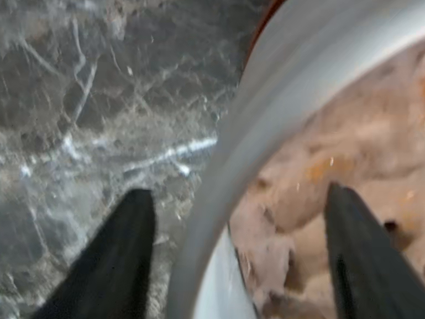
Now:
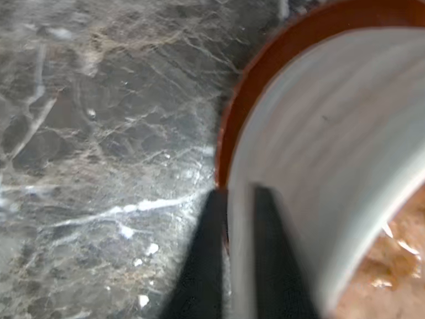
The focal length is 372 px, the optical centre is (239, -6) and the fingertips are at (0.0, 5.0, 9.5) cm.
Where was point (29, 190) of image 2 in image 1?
[95, 144]
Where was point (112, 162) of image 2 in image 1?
[157, 112]
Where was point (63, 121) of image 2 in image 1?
[108, 82]
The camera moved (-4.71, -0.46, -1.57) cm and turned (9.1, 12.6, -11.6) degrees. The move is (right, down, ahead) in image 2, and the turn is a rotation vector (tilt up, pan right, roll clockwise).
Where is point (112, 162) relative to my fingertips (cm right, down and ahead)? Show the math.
Match in image 1: (157, 112)
Lens distortion: small
With the camera's turn undone = (157, 112) rotated by (-9.1, -12.6, 11.6) degrees = (24, 163)
Shift in x = 24 - 112 = -88 px
Pixels from centre = 24 - 239 = -215 px
Depth = (focal length * move right - pixels from centre * move ahead) / shift = (372 * (-4.71) - (-215) * (-1.57)) / (-88) = (-1752.12 - 337.55) / (-88) = -2089.67 / (-88) = 23.7 cm
Right of the camera ~ -8.1 cm
Down from the camera ~ 10.1 cm
Offset = (right, down, depth) - fingertips = (-8.1, 10.1, 23.7) - (0.0, 5.0, 9.5) = (-8.1, 5.1, 14.2) cm
Would the fingertips close on that exact spot? no
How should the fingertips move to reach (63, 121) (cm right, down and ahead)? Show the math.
Match in image 1: (108, 82)
Lens distortion: small
With the camera's turn undone = (108, 82) rotated by (-9.1, -12.6, 11.6) degrees = (-28, 119)
Shift in x = -28 - 63 = -91 px
Pixels from centre = -28 - 239 = -267 px
Depth = (focal length * move right - pixels from centre * move ahead) / shift = (372 * (-4.71) - (-267) * (-1.57)) / (-91) = (-1752.12 - 419.19) / (-91) = -2171.31 / (-91) = 23.9 cm
Right of the camera ~ -11.2 cm
Down from the camera ~ 7.6 cm
Offset = (right, down, depth) - fingertips = (-11.2, 7.6, 23.9) - (0.0, 5.0, 9.5) = (-11.2, 2.6, 14.4) cm
Would the fingertips close on that exact spot? no
